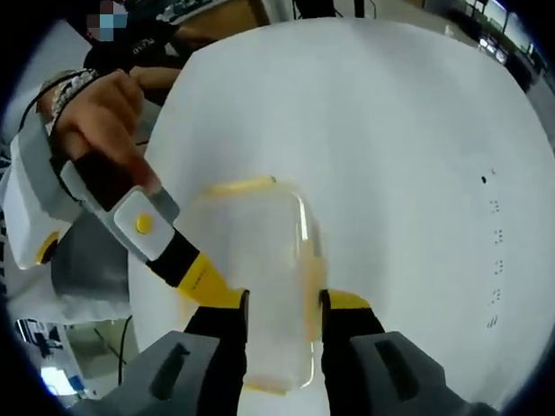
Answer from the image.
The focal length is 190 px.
From where this photo was taken, how far away is the spot at [233, 262]?
Answer: 21.6 centimetres
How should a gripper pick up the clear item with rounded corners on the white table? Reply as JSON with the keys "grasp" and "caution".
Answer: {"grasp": "Close the fingers gently on one of its raised edges and lift it slowly while keeping it level.", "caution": "It is see-through, so check where its edges are before closing, and don't squeeze hard in case it bends or cracks."}
For the spot at [163, 198] and the spot at [326, 51], whose distance to the camera is larger?
Answer: the spot at [326, 51]
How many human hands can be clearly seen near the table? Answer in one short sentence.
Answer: One hand can be clearly seen.
The container @ [255, 277] — depth?
Answer: 20.5 centimetres
Is the spot at [231, 58] less than 10 centimetres from the camera?
Answer: no
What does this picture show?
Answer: A wide-angle view over a white table shows a clear, rounded rectangular container between dark gripper fingers with yellow tips, while a person's hand on the left holds or wears a grey and white device with a yellow button.
